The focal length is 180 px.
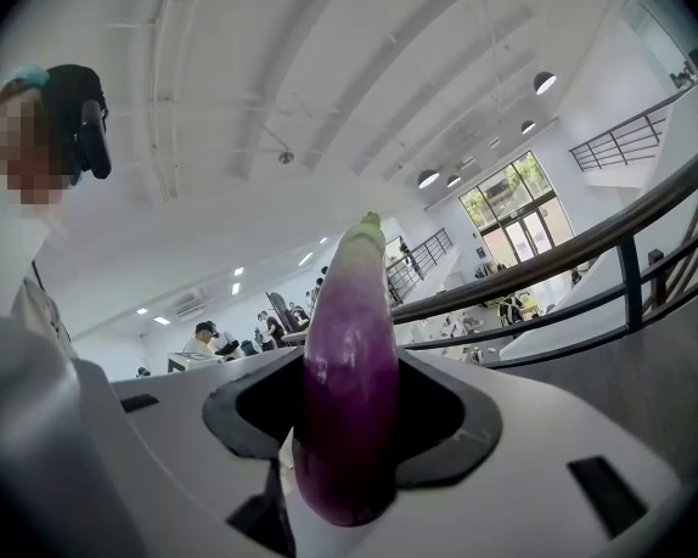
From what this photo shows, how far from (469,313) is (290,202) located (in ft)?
24.14

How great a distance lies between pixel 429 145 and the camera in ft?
14.07

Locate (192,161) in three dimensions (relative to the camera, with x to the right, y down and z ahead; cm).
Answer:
(-220.5, -157.3, 178.2)

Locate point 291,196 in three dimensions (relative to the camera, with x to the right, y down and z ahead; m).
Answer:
(-1.121, -1.571, 3.218)

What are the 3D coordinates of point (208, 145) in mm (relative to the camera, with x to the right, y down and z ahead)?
(-1959, -1775, 1760)

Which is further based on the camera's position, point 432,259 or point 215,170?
point 432,259

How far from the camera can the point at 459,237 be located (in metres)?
6.61

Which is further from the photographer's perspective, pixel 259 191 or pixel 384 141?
pixel 384 141

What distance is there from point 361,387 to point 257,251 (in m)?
2.93

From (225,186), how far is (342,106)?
2.45 m

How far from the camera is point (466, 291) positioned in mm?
650

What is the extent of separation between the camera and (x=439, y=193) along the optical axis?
20.695 feet

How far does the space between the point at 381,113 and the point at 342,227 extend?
260.2 centimetres

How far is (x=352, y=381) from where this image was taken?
7.1 cm

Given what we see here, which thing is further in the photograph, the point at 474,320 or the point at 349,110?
the point at 474,320

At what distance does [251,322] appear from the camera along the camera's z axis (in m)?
6.39

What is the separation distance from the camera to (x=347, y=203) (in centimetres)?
413.6

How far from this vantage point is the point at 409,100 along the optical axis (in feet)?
8.88

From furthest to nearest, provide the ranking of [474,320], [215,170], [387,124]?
[474,320], [387,124], [215,170]

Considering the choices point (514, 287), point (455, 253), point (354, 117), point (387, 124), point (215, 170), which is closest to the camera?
point (514, 287)

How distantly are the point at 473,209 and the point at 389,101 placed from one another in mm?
5682

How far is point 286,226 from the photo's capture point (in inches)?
119.18

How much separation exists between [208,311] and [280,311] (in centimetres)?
485.1
